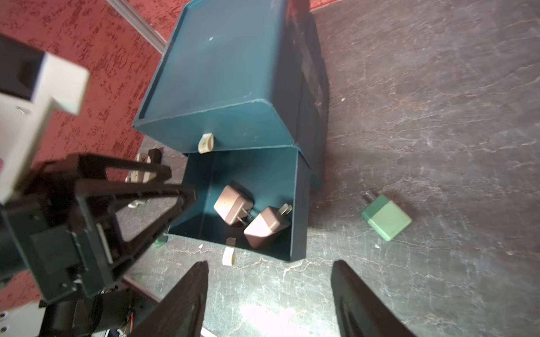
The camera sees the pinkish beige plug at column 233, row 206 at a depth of twenty-seven centimetres.
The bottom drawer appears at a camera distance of twenty-nine centimetres.
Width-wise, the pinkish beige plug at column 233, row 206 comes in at five centimetres.
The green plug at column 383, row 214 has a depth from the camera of twenty-five centimetres.
